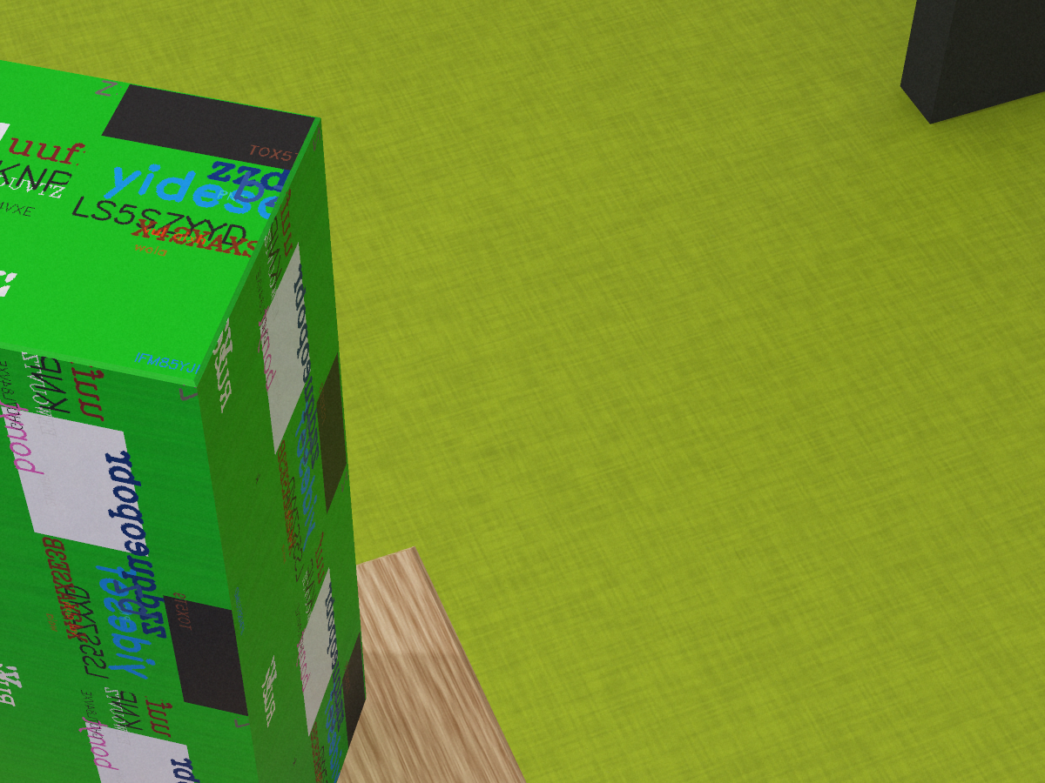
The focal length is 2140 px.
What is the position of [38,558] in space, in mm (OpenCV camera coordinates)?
(-96, 33, 424)

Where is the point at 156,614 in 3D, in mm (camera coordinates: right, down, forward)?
(-73, 45, 430)

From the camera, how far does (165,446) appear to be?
1.265 ft

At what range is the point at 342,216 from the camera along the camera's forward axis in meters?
1.893

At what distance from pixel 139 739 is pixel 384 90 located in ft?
5.163

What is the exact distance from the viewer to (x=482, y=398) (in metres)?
1.757

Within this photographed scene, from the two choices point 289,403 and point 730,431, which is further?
point 730,431

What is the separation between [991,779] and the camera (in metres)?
1.530

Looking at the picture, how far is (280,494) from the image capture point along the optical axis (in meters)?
0.442

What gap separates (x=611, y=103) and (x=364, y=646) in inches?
57.28

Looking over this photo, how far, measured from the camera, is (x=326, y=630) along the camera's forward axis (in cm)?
51.0

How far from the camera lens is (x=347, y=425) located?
173.6cm

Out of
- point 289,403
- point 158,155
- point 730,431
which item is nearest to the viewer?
point 158,155

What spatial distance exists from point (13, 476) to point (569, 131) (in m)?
1.590

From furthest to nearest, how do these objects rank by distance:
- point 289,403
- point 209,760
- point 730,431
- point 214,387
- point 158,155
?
point 730,431
point 209,760
point 289,403
point 158,155
point 214,387

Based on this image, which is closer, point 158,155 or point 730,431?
point 158,155

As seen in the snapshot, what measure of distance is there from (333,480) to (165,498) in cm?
9.1

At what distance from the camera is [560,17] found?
207.4 cm

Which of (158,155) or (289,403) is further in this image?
(289,403)

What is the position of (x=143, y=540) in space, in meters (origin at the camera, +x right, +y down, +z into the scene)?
(-0.073, 0.029, 0.411)

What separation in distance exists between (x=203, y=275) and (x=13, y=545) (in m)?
0.076

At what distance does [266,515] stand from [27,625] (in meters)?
0.058

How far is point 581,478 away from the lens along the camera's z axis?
1704 mm
